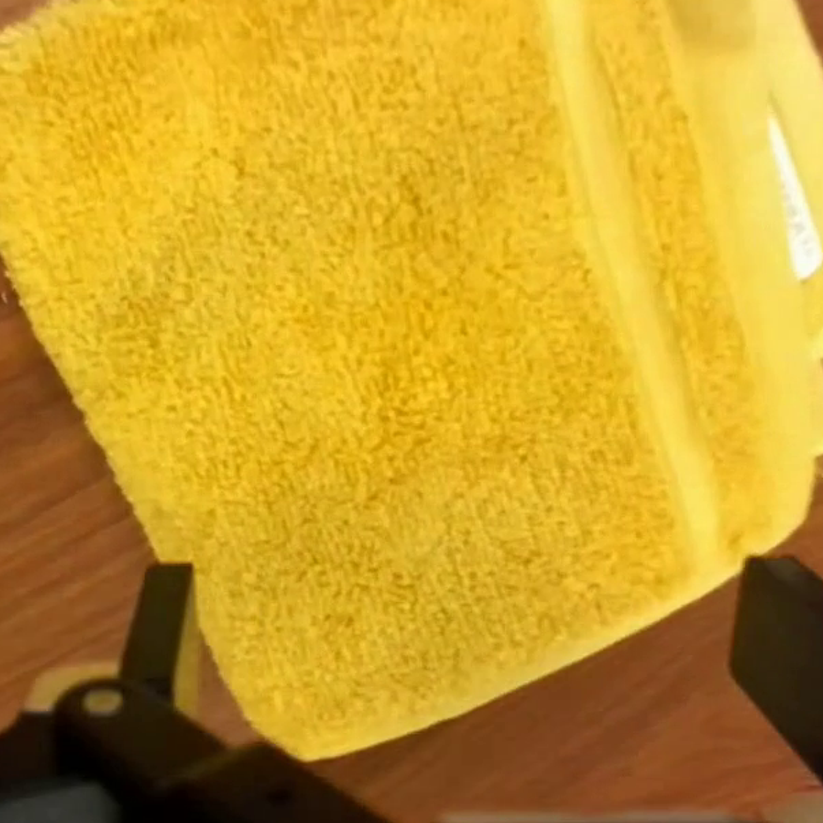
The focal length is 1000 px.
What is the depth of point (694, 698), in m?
0.298
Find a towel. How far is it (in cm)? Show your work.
Position in the image: (385, 224)
Opposite edges: (96, 438), (792, 93)
Size in the image = sqrt((792 - 96)^2 + (438 - 93)^2) = 777 px
Real size ≈ 18.2 cm
Depth = focal length * real size / size in the image = 1000 * 18.2 / 777 = 23.4 cm
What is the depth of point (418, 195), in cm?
23.1
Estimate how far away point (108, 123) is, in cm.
21.8
